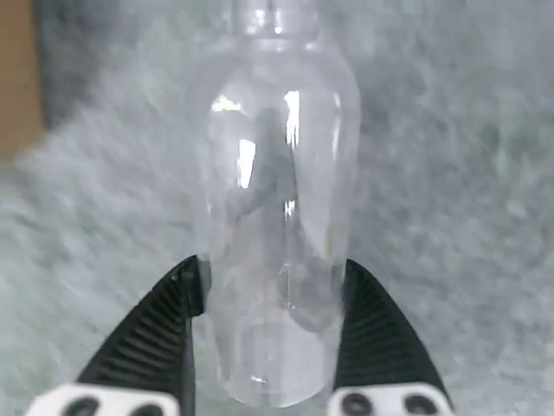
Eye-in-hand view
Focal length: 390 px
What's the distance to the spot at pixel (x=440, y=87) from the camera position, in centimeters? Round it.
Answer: 11 cm.
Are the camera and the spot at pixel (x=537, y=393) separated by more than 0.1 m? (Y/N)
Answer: Y.
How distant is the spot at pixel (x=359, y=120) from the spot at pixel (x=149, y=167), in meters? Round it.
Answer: 0.07 m.
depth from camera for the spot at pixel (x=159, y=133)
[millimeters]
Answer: 119 mm.
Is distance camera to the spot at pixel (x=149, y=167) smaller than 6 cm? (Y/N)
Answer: N.
